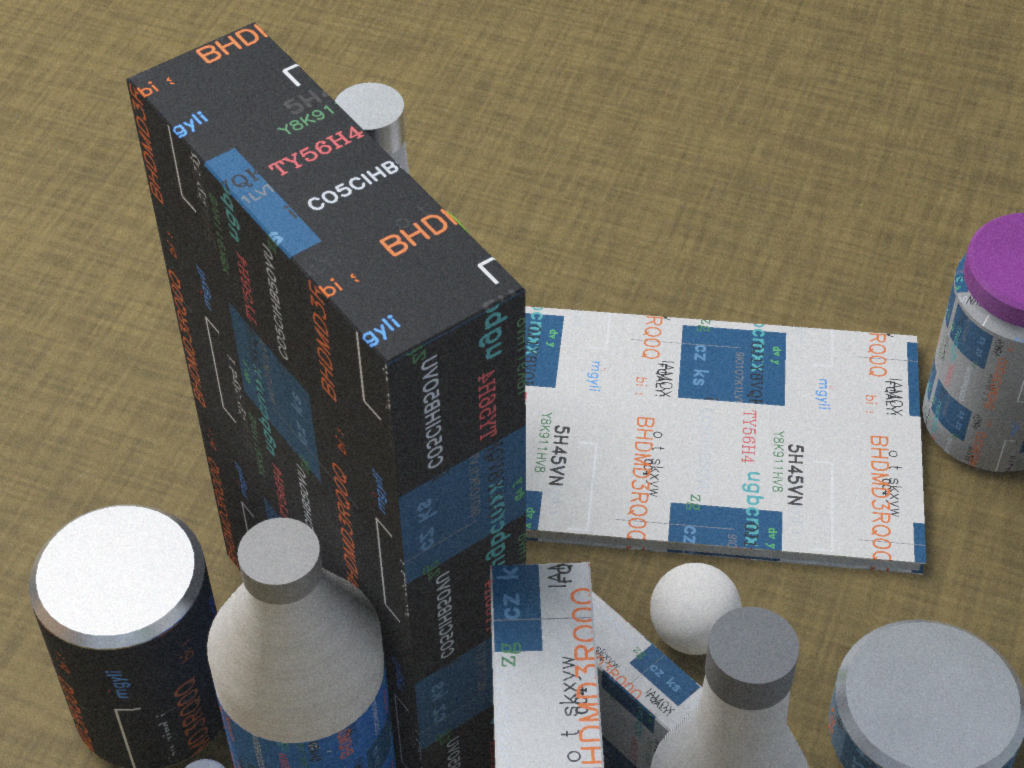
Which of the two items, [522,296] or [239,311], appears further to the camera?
[239,311]

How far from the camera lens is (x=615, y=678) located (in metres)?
0.786

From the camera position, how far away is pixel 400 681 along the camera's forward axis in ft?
2.526

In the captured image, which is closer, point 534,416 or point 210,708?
point 210,708

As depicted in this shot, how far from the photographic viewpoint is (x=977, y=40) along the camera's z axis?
118.0 centimetres

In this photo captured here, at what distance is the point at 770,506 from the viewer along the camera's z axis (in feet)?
3.063

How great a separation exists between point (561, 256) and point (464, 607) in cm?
36.3

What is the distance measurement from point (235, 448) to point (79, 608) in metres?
0.096

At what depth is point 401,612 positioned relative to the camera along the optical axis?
0.722 m

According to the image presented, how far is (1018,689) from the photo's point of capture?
837 mm

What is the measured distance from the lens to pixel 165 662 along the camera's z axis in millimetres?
790

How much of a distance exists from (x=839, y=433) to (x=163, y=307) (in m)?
0.375

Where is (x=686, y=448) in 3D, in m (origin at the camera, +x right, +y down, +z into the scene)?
(0.089, 0.033, 0.958)

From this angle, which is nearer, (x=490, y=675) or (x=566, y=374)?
(x=490, y=675)

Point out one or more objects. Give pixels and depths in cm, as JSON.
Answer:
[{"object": "can", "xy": [926, 700], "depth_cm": 83.3}]

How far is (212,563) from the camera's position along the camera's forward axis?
0.926 m

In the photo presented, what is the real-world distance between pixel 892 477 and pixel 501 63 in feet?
1.273

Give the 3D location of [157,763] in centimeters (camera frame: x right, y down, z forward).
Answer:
(-16.0, 17.1, 84.4)
